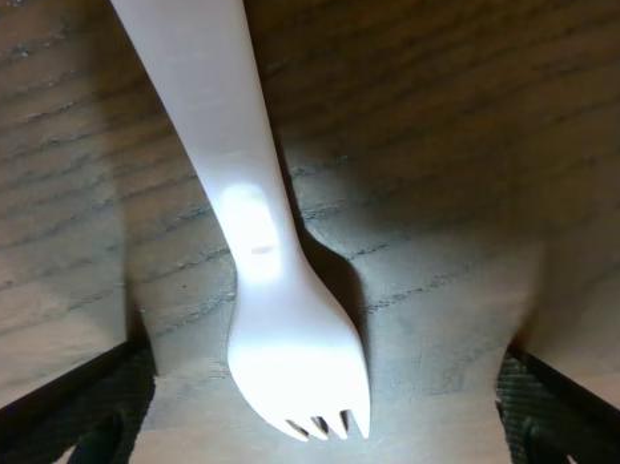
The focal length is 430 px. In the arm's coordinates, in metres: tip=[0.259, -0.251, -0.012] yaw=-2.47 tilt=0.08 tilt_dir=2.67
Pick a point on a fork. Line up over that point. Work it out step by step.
Fork: pixel (297, 368)
Where the gripper would land: (321, 381)
Offset right in the image ~ -0.004 m
Offset up in the image ~ 0.010 m
Image right, in the arm's axes = (cos(yaw), sin(yaw)) = (cos(-2.47), sin(-2.47)) = (-0.783, -0.622)
Image up, in the arm's axes = (-sin(yaw), cos(yaw)) = (0.622, -0.783)
Move = offset right * image right + offset up * image up = -0.004 * (-0.783, -0.622) + 0.010 * (0.622, -0.783) = (0.009, -0.005) m
Target = tip + move = (0.259, -0.251) + (0.009, -0.005) = (0.268, -0.256) m
Length of the move = sqrt(0.009**2 + (-0.005)**2) = 0.010 m
Lined up to begin with (within 0.02 m)? 0.010 < 0.02, so yes
